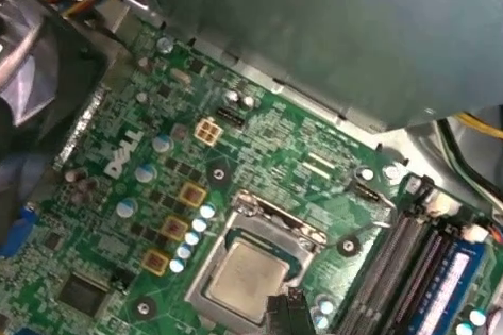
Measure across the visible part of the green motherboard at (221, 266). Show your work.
Real size ~ 15.7 cm
Edges: (53, 171), (330, 328)
Apparent size = sqrt((330 - 53)**2 + (328 - 171)**2) = 318 px
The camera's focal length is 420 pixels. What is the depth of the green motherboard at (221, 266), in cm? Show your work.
Distance from the camera = focal length * real size / apparent size = 420 * 15.7 / 318 = 20.7 cm
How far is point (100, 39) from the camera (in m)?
0.183
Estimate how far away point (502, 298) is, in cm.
22.5
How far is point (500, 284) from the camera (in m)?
0.225
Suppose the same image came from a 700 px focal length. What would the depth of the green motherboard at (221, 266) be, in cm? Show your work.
Distance from the camera = focal length * real size / apparent size = 700 * 15.7 / 318 = 34.6 cm
